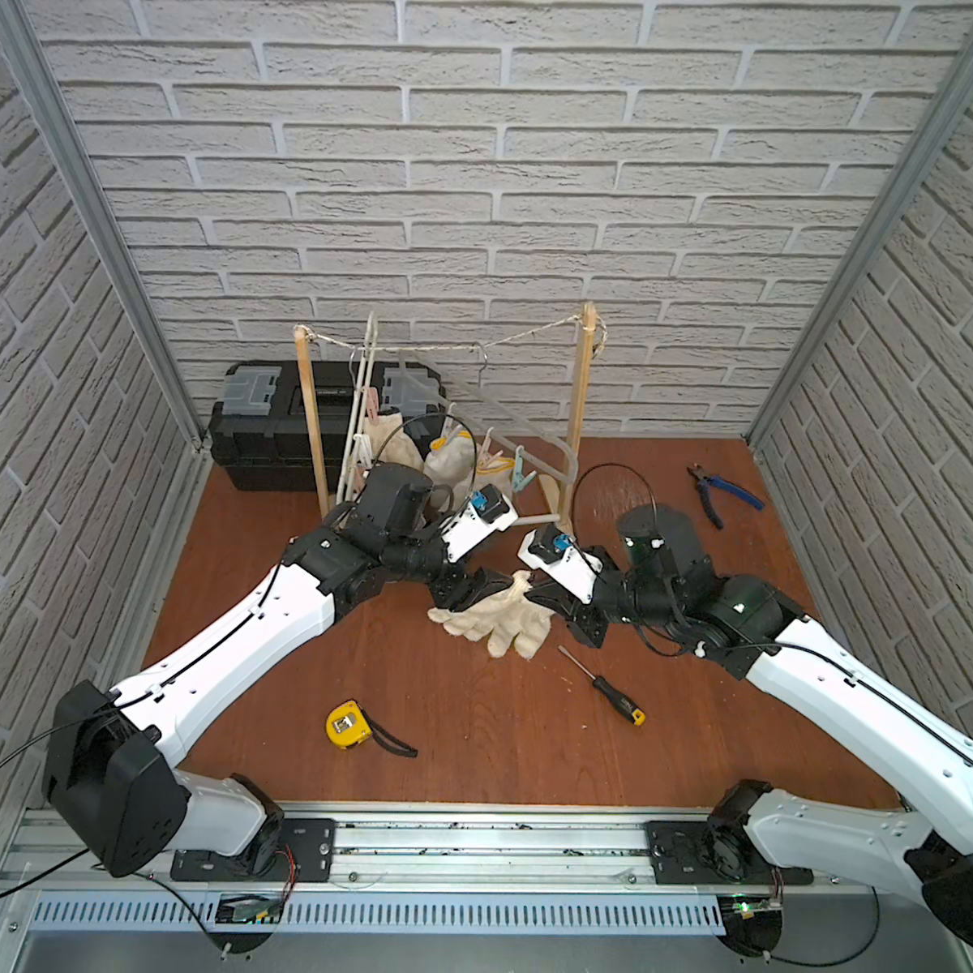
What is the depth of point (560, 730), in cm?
85.9
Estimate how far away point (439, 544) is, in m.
0.660
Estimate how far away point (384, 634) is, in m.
0.951
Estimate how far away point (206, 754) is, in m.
0.834
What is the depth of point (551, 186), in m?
0.878
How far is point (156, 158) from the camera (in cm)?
85.5
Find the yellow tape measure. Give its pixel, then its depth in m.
(348, 723), 0.832 m
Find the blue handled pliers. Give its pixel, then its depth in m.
(705, 482), 1.147 m
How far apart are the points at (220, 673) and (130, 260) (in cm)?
80.8
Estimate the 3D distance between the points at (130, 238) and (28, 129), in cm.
19.3
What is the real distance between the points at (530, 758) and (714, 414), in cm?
80.7
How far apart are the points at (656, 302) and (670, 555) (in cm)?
65.7
